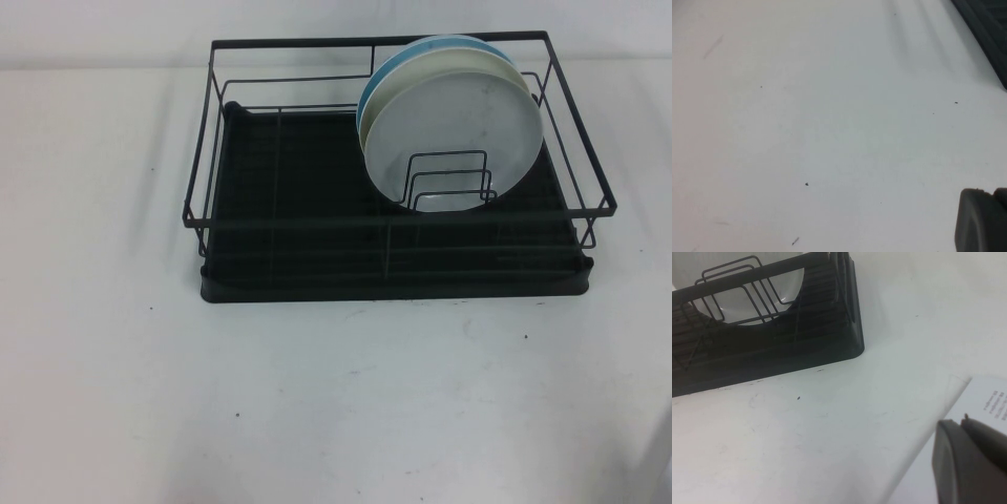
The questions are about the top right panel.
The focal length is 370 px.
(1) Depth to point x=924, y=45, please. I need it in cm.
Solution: 38.2 cm
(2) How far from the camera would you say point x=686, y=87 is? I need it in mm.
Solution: 376 mm
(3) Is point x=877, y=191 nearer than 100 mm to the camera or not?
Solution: No
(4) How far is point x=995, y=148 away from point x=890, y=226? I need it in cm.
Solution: 9.7 cm
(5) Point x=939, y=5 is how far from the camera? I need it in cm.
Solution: 45.9 cm
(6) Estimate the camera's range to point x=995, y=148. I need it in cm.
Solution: 25.4 cm
